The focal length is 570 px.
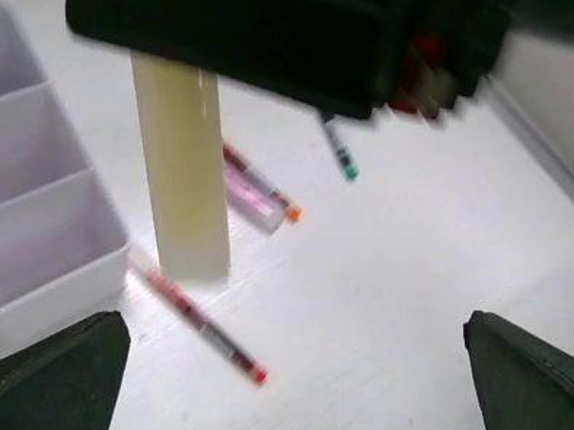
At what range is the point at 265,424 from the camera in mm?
391

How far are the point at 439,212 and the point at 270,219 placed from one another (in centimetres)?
16.5

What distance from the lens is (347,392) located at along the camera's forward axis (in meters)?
0.417

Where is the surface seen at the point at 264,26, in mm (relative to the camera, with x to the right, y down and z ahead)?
(-5, -41, 129)

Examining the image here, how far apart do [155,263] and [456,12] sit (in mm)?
349

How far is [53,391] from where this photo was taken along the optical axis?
0.110 m

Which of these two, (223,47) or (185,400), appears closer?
(223,47)

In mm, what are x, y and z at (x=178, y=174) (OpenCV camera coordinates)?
(-30, -11, 161)

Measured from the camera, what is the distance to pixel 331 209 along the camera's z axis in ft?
1.631

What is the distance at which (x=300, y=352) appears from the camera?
0.425 metres

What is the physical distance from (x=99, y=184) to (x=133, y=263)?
0.290 feet

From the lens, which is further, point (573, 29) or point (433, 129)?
point (433, 129)

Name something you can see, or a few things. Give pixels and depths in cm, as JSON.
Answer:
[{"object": "pink highlighter", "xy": [257, 193], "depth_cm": 48.2}, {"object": "green-tipped pen", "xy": [340, 150], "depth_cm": 52.9}, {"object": "containers", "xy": [24, 248], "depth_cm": 37.5}, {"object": "red pen", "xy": [198, 321], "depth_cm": 41.3}]

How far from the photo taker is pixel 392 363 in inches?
17.30

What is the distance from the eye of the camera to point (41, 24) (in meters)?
0.513

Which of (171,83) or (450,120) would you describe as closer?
(171,83)

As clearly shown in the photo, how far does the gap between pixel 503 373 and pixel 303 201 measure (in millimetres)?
379

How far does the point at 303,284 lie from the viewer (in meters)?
0.454
